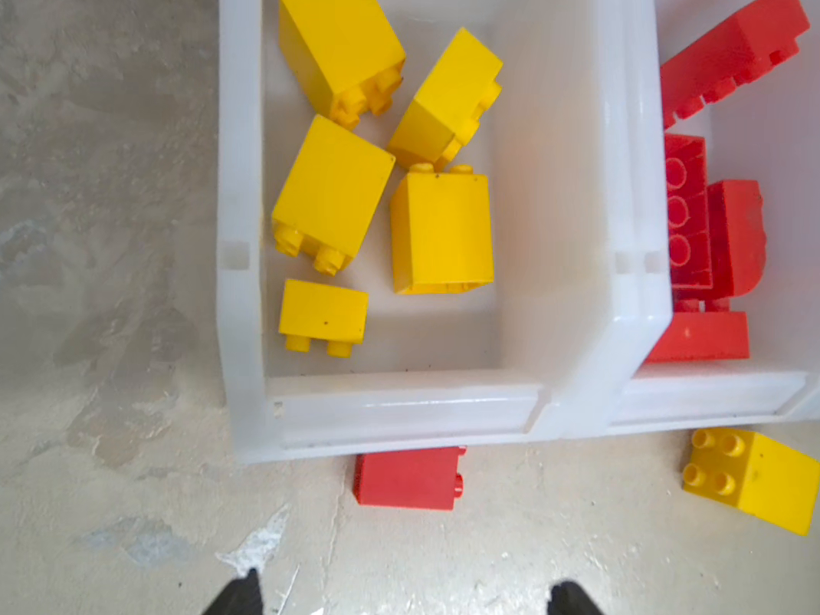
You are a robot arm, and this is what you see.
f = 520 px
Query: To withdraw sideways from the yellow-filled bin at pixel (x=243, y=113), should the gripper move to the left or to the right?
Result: right
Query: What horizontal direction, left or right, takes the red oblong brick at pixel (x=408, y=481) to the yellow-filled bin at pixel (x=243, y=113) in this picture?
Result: left
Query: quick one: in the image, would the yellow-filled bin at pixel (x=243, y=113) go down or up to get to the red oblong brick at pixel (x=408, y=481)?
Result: down
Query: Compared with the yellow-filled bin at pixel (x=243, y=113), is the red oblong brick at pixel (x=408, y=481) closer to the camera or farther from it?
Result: farther
